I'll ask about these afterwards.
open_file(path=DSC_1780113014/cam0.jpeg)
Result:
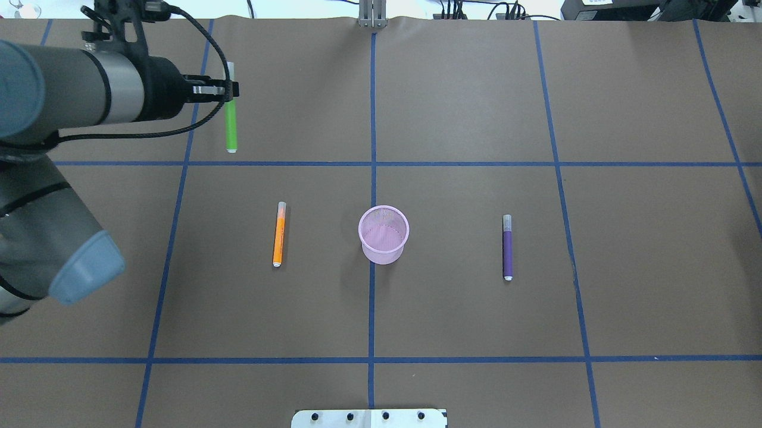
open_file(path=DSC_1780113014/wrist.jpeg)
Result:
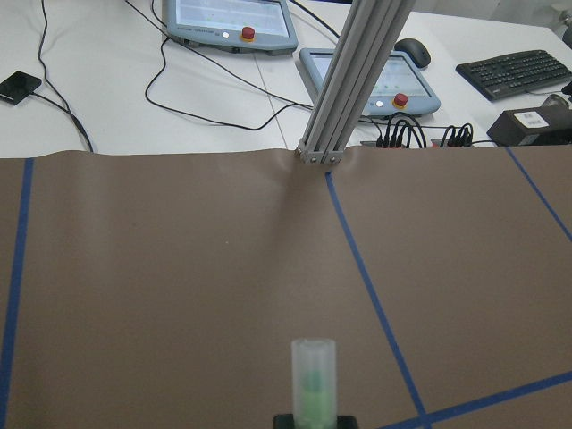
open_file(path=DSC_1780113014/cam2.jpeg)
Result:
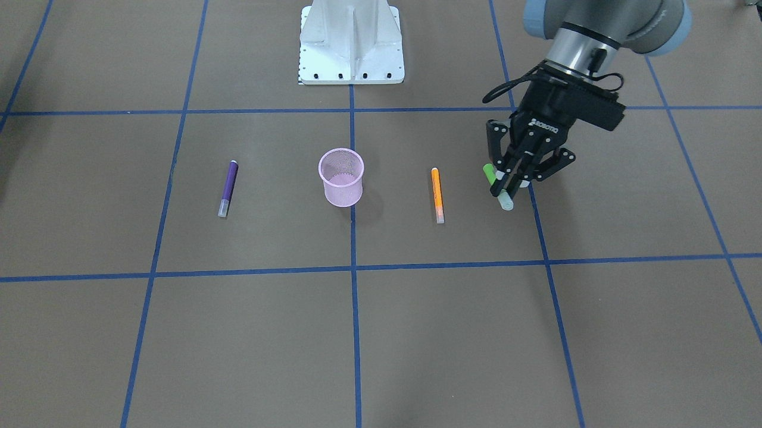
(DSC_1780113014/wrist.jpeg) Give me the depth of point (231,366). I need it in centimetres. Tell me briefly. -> That's 43.3 centimetres.
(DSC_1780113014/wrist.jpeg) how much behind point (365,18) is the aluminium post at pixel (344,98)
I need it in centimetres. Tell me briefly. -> 8.9 centimetres farther.
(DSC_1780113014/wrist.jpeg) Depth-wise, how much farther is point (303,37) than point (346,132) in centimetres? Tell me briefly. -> 40.5 centimetres more distance.
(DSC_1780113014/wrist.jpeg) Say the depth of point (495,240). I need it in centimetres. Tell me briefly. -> It's about 62.8 centimetres away.
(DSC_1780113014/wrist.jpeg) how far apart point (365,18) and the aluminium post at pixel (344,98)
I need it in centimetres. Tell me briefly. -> They're about 11.1 centimetres apart.
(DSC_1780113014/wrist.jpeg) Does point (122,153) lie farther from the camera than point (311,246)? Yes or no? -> yes
